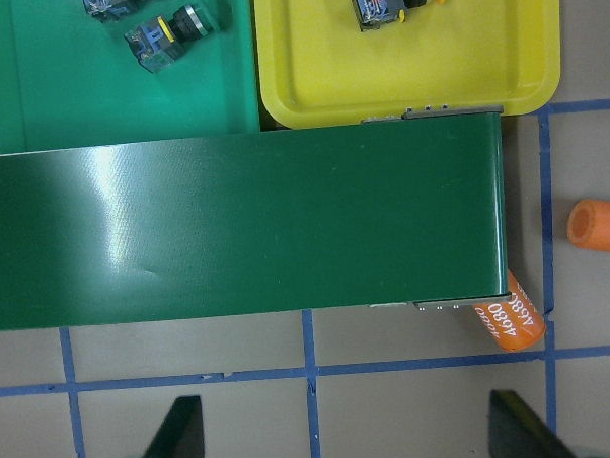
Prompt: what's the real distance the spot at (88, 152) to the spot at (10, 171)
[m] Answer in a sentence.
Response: Measured point to point, the spot at (88, 152) and the spot at (10, 171) are 0.068m apart.

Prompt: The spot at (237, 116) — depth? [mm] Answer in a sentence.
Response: From the lens, the spot at (237, 116) is about 448mm away.

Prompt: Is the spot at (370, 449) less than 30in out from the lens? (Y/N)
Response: Y

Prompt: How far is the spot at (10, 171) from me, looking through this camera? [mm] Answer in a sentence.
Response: The spot at (10, 171) lies at roughly 391mm from the camera.

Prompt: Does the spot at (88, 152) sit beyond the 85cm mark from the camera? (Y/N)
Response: N

